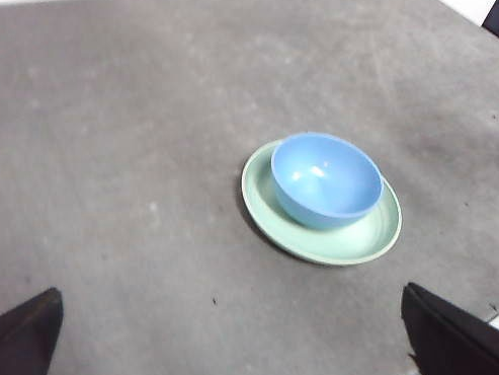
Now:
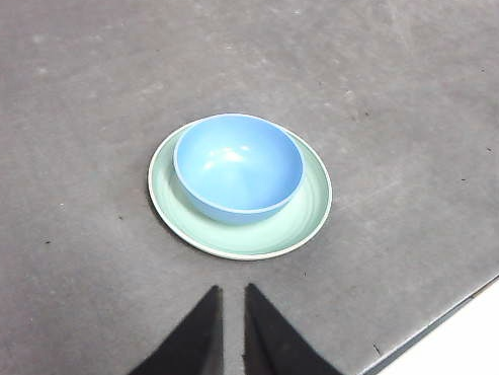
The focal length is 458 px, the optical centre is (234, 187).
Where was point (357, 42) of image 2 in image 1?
[344, 93]
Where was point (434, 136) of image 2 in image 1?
[414, 188]
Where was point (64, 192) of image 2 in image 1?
[48, 226]
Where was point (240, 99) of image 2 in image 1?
[229, 142]
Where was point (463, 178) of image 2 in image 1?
[440, 232]
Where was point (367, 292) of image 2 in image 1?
[346, 342]
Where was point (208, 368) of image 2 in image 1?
on the gripper
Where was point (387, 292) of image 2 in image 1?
[365, 343]
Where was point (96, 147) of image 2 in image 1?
[84, 182]
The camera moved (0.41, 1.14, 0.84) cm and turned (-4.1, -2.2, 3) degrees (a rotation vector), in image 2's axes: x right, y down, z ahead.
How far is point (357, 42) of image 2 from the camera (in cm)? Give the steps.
In image 1: (344, 93)
Lens distortion: small
With the camera's turn undone = (344, 93) rotated by (4.1, 2.2, -3) degrees = (359, 51)
Disparity in y = 51 - 42 = 9 px, too small to triangulate
Depth: about 74.3 cm
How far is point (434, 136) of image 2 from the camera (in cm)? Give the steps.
In image 1: (414, 188)
Lens distortion: small
With the camera's turn undone = (414, 188) rotated by (4.1, 2.2, -3) degrees = (434, 145)
Disparity in y = 145 - 136 = 9 px, too small to triangulate
Depth: about 61.7 cm
